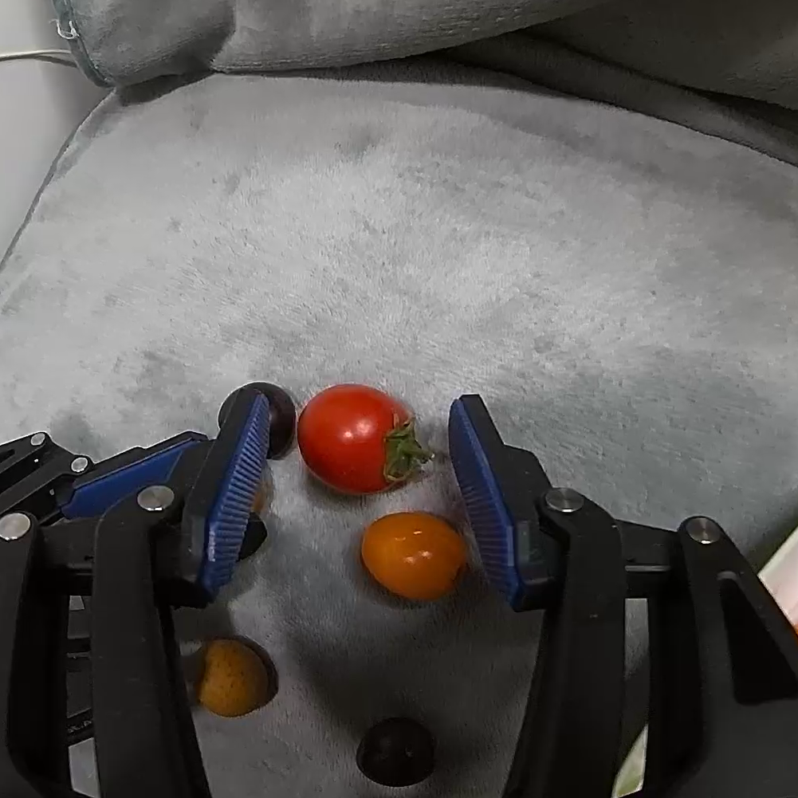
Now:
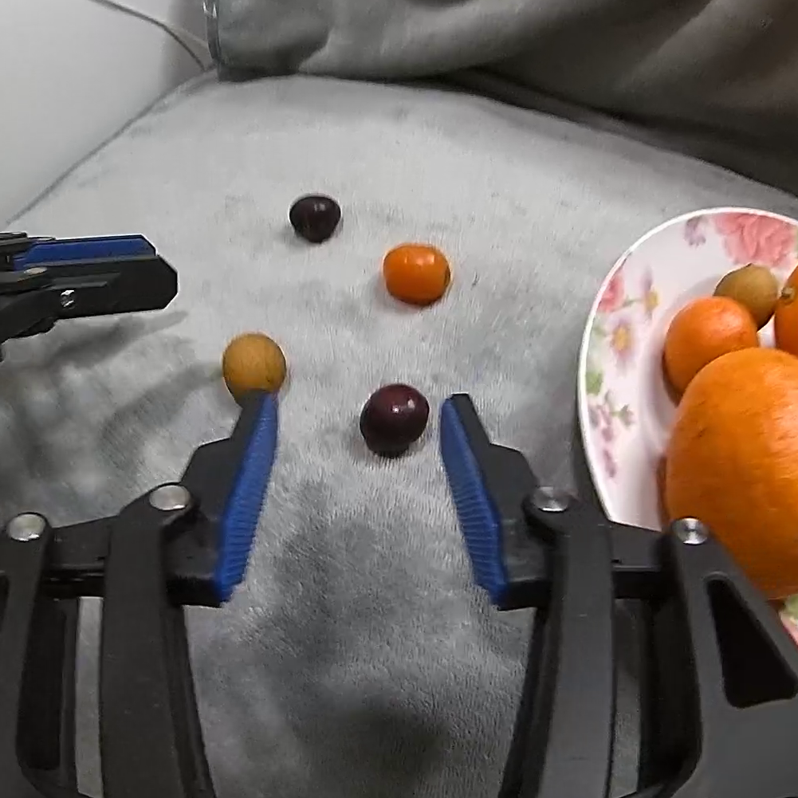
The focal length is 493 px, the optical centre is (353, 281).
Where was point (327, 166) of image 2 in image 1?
[266, 283]
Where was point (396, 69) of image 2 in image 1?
[346, 58]
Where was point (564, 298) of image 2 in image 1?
hidden
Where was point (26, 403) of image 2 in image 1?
hidden
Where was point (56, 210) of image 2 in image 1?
out of view
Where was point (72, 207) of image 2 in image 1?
[2, 351]
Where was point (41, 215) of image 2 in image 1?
out of view
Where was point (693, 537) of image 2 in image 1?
on the gripper
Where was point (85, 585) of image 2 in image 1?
on the gripper
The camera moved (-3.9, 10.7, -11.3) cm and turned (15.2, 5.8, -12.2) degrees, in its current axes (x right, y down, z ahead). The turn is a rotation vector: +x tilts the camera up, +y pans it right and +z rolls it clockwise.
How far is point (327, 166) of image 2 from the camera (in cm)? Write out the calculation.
Same point in image 1: (266, 283)
Lens distortion: small
Corrected for the turn = (266, 283) rotated by (-15.2, -5.8, 12.2) degrees = (197, 392)
Shift in y = 392 - 166 = 226 px
Pixels from centre = 392 - 281 = 111 px
Depth = (focal length × move down - pixels from centre × move ahead) / shift = (493 × 10.7 - 111 × (-11.3)) / 226 = (5275.1 - (-1254.3)) / 226 = 6529.4 / 226 = 28.9 cm
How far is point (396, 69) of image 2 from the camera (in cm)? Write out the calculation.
Same point in image 1: (346, 58)
Lens distortion: too large to triangulate
Depth ≈ 32.4 cm
